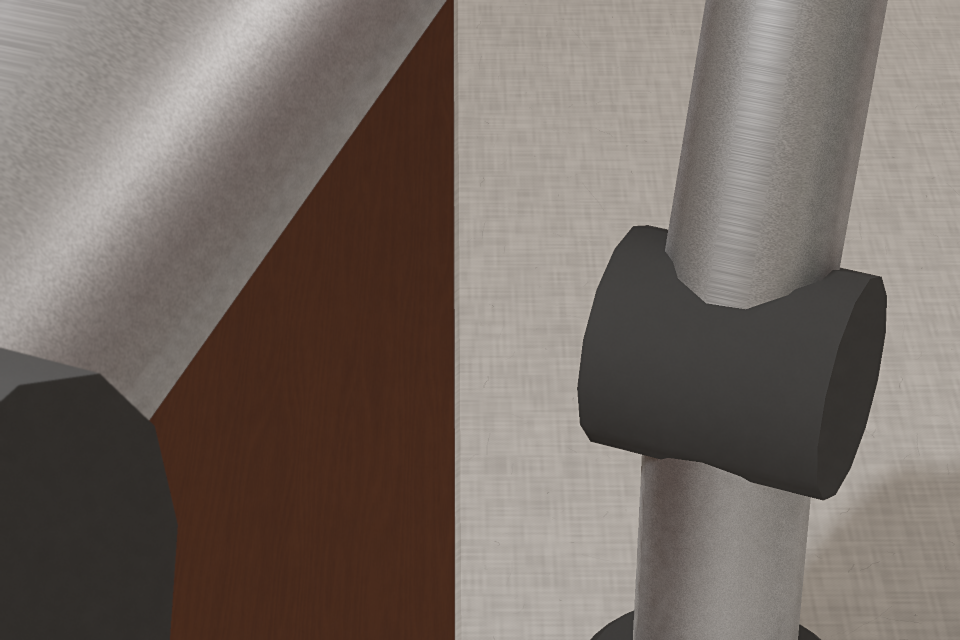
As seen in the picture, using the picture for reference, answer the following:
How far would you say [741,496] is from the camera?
2.470 feet

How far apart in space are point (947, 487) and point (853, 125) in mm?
277

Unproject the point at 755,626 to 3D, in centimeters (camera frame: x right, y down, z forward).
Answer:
(8.2, 9.2, 78.1)

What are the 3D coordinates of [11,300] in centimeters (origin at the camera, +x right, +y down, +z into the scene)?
(-4.8, -0.2, 27.0)

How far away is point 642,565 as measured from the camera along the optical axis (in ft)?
2.587

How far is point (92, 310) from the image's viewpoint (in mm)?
278

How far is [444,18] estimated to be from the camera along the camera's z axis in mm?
2929

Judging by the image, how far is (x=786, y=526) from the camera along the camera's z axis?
767 mm

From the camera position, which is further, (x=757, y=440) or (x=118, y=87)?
(x=757, y=440)

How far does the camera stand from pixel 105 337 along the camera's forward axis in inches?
11.03

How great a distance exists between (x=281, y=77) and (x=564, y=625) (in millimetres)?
600

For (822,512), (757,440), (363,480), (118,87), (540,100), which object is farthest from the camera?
(363,480)

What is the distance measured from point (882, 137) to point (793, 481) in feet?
1.627

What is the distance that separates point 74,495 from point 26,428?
1.4cm

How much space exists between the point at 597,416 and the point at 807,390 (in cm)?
6.5

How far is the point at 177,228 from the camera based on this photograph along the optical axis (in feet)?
0.961

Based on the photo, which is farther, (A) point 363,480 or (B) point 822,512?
(A) point 363,480

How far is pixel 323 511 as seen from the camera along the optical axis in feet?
6.980

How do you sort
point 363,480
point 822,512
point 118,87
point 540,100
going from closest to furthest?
point 118,87 < point 822,512 < point 540,100 < point 363,480

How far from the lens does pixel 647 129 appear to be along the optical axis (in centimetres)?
120.9

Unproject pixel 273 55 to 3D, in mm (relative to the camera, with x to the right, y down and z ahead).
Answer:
(-25, -32, 314)

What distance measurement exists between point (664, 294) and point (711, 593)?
0.097 metres
